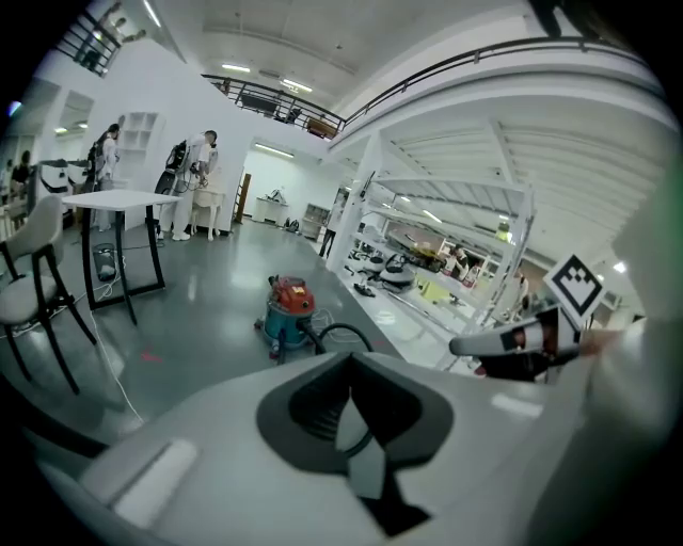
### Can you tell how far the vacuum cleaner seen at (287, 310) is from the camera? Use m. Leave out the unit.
0.88

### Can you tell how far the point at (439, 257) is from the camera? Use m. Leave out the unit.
1.33

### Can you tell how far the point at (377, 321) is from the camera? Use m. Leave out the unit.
1.88

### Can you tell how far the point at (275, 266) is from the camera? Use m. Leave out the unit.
2.14

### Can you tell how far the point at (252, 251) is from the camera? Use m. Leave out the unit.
2.32

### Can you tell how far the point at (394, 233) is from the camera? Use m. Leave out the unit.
1.92

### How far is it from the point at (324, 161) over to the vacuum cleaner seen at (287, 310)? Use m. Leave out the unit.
5.06

